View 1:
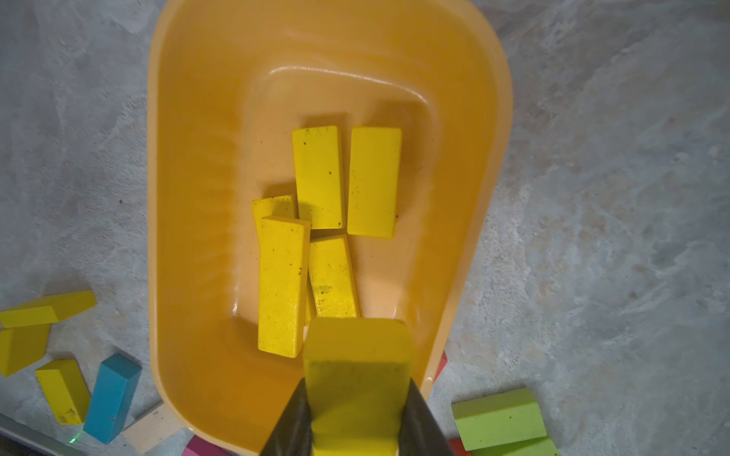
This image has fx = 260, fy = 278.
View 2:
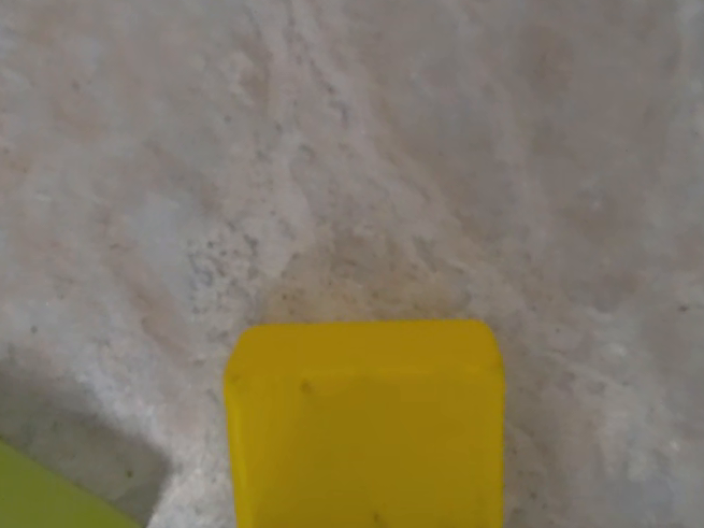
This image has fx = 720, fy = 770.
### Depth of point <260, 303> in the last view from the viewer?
About 90 millimeters from the camera.

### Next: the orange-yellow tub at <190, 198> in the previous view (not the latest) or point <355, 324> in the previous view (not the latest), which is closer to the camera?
Pretty sure it's point <355, 324> in the previous view (not the latest).

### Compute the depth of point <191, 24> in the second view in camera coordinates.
82 millimeters.

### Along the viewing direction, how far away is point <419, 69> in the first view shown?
About 142 millimeters.

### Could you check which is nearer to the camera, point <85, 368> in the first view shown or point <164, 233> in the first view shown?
Point <164, 233> in the first view shown, by the look of it.

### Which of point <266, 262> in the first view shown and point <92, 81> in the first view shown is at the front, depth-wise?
It's point <266, 262> in the first view shown.

